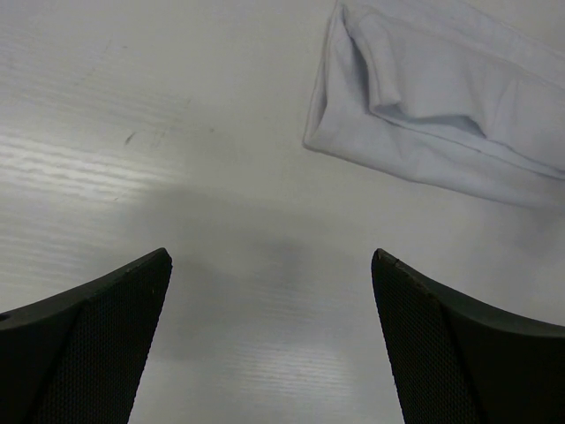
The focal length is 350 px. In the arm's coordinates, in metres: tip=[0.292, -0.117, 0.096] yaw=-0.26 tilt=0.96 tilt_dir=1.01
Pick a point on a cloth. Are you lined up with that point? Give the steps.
Cloth: pixel (434, 94)
Going straight down, the gripper lands at: (224, 241)
Offset right in the picture: about 0.160 m
Offset up in the picture: about 0.114 m
Picture right, in the arm's axes = (cos(yaw), sin(yaw)) = (cos(-0.26), sin(-0.26)) = (0.966, -0.257)
Picture up, in the arm's axes = (-sin(yaw), cos(yaw)) = (0.257, 0.966)
Move = offset right * picture right + offset up * picture up = 0.160 * (0.966, -0.257) + 0.114 * (0.257, 0.966) = (0.184, 0.069) m
Goal = tip + move = (0.292, -0.117) + (0.184, 0.069) = (0.476, -0.048) m
Length of the move = sqrt(0.184^2 + 0.069^2) = 0.197 m
Lined up (within 0.02 m)? 0.197 >= 0.02, so no
